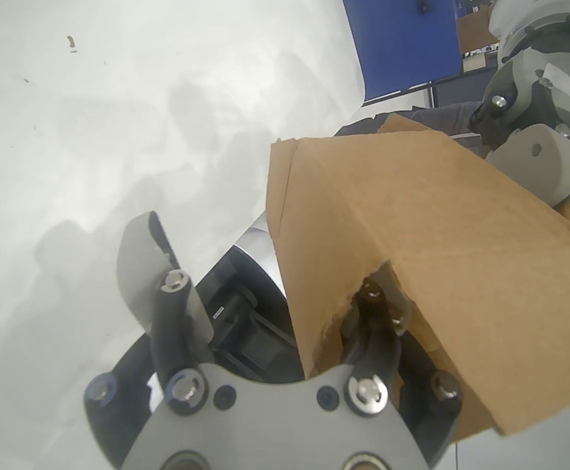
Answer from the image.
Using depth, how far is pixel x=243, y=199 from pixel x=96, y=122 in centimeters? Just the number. 15.1
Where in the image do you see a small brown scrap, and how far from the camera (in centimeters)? x=71, y=43, 15.4 centimetres
